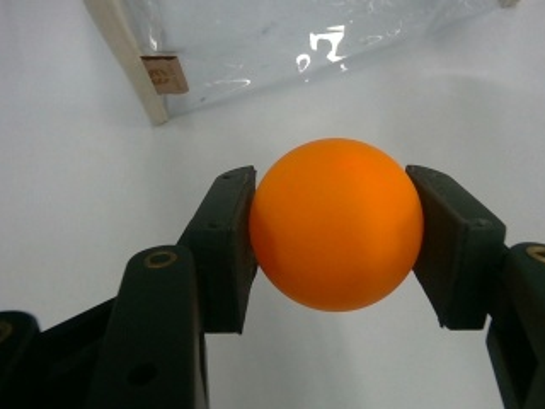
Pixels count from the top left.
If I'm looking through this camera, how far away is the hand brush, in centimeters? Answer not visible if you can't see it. not visible
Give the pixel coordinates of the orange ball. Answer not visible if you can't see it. (336, 224)
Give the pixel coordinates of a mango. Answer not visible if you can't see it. not visible
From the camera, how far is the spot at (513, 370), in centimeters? approximately 6.4 cm
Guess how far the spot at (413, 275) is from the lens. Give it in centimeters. approximately 21.1 cm
